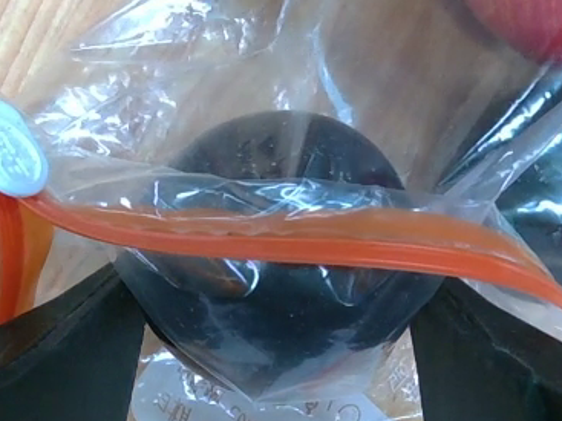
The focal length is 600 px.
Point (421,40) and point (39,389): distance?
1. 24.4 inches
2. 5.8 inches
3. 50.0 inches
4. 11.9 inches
2
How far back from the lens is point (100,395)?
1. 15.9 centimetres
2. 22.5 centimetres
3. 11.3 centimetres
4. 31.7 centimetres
3
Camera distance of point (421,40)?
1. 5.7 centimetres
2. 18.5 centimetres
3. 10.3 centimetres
2
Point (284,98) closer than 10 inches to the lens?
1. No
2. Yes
2
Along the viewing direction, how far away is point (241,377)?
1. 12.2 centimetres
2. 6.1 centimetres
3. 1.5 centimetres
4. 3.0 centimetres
1
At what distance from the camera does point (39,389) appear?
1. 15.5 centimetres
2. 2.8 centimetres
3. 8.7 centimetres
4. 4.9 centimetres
3
